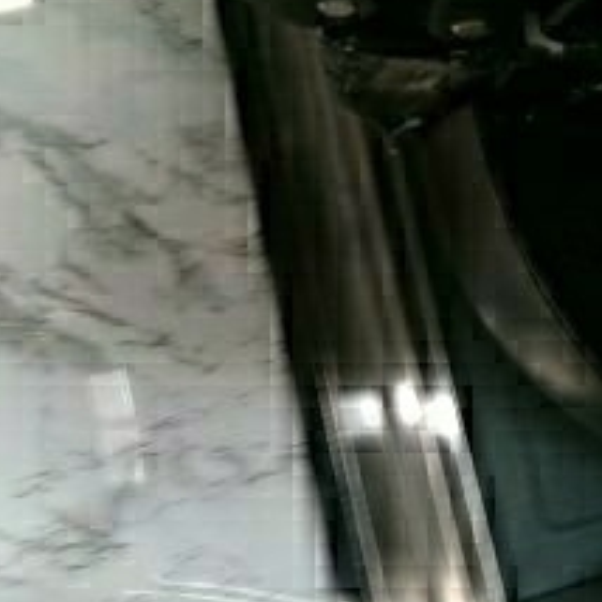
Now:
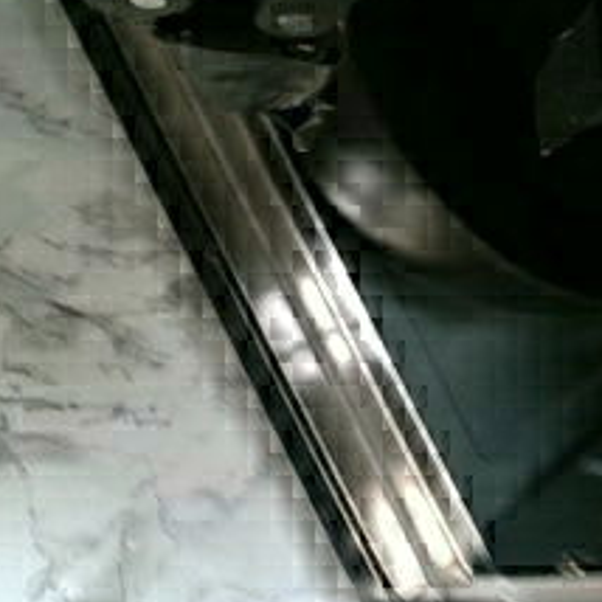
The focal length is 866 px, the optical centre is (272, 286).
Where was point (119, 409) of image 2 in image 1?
[163, 340]
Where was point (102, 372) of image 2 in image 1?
[156, 298]
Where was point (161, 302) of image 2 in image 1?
[239, 248]
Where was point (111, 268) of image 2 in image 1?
[196, 198]
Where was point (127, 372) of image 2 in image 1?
[182, 306]
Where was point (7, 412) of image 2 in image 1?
[51, 306]
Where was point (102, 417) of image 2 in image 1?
[144, 343]
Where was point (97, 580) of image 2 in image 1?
[89, 499]
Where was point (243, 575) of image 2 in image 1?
[242, 550]
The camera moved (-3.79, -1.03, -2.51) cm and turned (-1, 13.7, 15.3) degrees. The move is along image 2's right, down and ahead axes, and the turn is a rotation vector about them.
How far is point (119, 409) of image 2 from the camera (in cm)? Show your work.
Same point in image 1: (163, 340)
Lens distortion: small
With the camera's turn undone = (163, 340) rotated by (1, -13.7, -15.3) degrees = (-38, 385)
Shift in x = -38 - 119 = -157 px
Pixels from centre = -38 - 272 = -310 px
Depth = (focal length * move right - pixels from centre * move ahead) / shift = (866 * (-3.79) - (-310) * (-2.51)) / (-157) = (-3282.14 - 778.1) / (-157) = -4060.24 / (-157) = 25.9 cm
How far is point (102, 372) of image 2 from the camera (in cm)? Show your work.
Same point in image 1: (156, 298)
Lens distortion: small
With the camera's turn undone = (156, 298) rotated by (1, -13.7, -15.3) degrees = (-58, 344)
Shift in x = -58 - 102 = -160 px
Pixels from centre = -58 - 272 = -330 px
Depth = (focal length * move right - pixels from centre * move ahead) / shift = (866 * (-3.79) - (-330) * (-2.51)) / (-160) = (-3282.14 - 828.3) / (-160) = -4110.44 / (-160) = 25.7 cm
